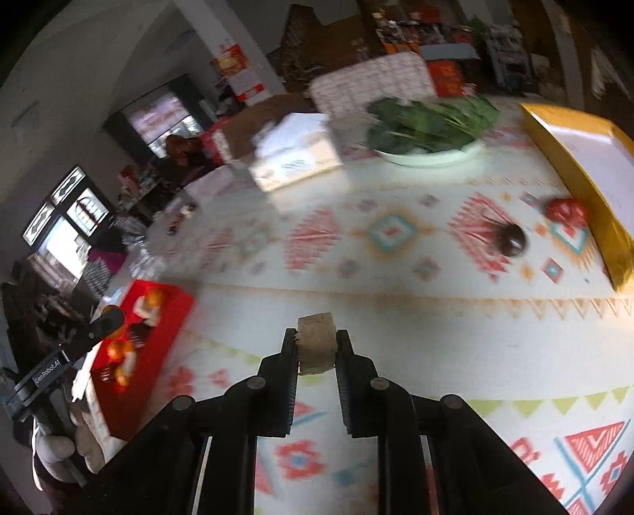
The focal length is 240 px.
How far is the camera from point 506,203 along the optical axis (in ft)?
0.556

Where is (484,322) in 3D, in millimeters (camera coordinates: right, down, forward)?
(112, 32, 129)

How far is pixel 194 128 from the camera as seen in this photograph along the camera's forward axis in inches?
185.42

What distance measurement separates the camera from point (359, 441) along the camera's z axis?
0.121 m

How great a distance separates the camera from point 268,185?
0.377 metres

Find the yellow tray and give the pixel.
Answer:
[594, 198]

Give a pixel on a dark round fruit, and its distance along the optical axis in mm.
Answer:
[511, 240], 131 mm

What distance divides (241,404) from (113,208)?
5494mm

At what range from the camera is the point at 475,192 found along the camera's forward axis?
195mm

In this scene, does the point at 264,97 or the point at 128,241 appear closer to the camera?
the point at 128,241

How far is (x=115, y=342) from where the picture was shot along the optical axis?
0.297 m

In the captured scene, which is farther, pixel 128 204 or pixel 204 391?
pixel 128 204

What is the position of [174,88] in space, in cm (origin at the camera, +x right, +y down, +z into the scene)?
(-348.9, -466.6, 403.9)

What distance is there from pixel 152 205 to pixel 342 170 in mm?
4066

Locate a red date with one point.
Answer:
[566, 211]

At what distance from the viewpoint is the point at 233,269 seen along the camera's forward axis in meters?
0.297

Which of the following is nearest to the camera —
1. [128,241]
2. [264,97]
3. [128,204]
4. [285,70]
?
[128,241]

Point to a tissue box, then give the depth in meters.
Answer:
[293,155], 0.333 meters

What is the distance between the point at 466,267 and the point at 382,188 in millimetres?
146

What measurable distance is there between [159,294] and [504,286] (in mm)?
403

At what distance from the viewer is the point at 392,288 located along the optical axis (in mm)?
180
